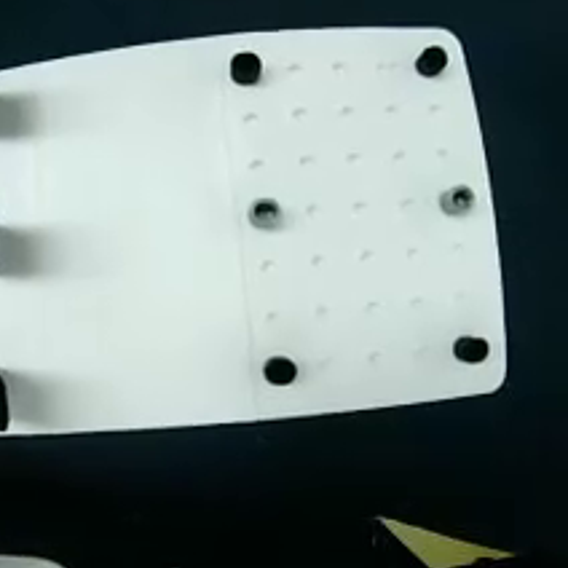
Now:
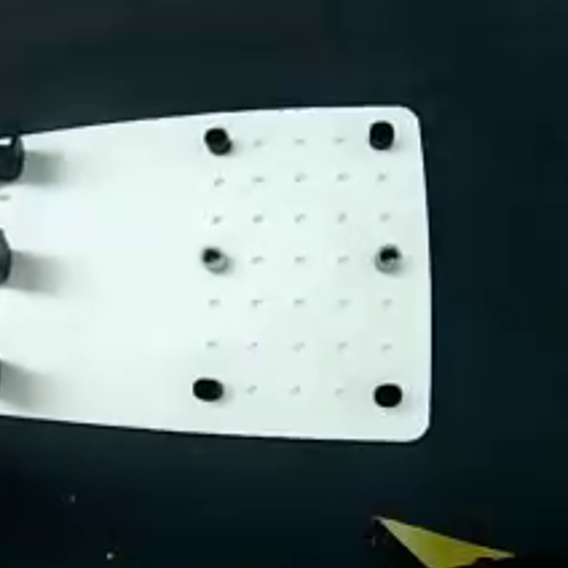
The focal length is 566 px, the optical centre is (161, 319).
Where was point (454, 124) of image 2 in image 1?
[490, 44]
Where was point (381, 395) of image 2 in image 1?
[462, 349]
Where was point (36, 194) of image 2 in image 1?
[8, 149]
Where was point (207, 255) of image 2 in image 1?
[257, 209]
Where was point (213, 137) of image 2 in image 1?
[239, 64]
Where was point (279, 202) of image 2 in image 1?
[327, 140]
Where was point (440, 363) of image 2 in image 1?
[514, 307]
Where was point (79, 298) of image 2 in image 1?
[95, 277]
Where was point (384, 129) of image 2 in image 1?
[435, 54]
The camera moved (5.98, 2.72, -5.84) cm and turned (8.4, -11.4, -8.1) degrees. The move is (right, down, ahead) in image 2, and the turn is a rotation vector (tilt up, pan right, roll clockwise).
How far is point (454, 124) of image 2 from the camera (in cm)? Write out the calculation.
In image 1: (490, 44)
Lens distortion: too large to triangulate
Estimated depth ≈ 24.6 cm
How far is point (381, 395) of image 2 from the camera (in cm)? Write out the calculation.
In image 1: (462, 349)
Lens distortion: too large to triangulate
Estimated depth ≈ 23.0 cm
